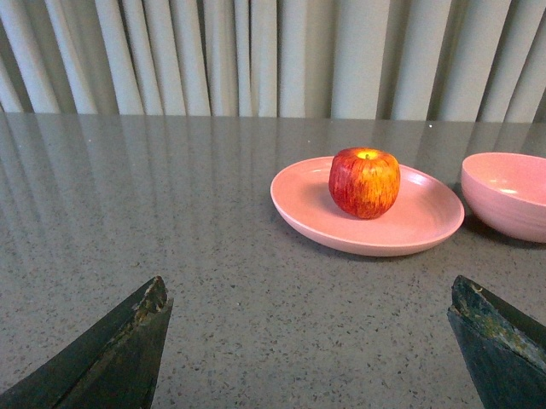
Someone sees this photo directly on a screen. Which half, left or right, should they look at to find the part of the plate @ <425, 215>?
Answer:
Right.
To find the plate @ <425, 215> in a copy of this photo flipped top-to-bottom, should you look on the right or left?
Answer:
Right.
